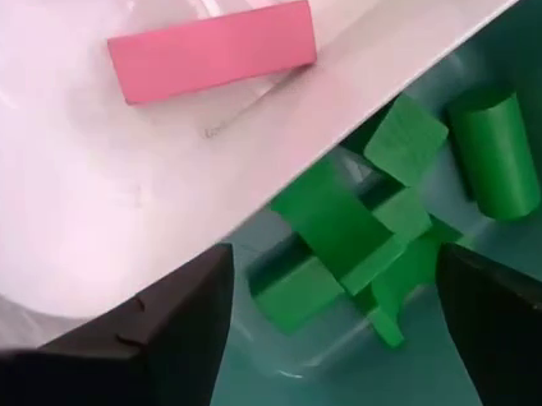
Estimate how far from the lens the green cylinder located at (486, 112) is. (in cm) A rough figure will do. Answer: The depth is 19 centimetres.
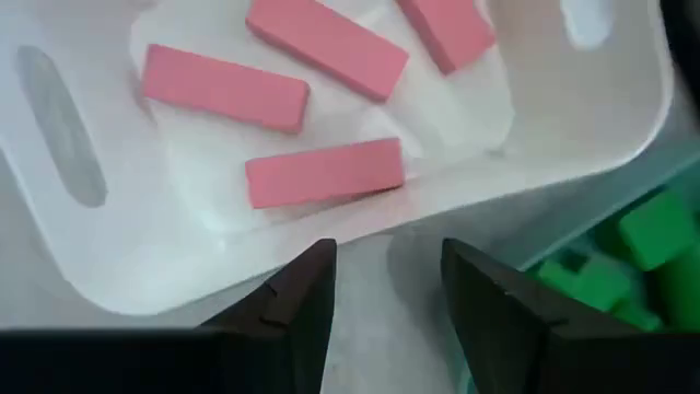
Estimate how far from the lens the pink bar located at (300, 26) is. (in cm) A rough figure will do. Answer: The depth is 17 centimetres.
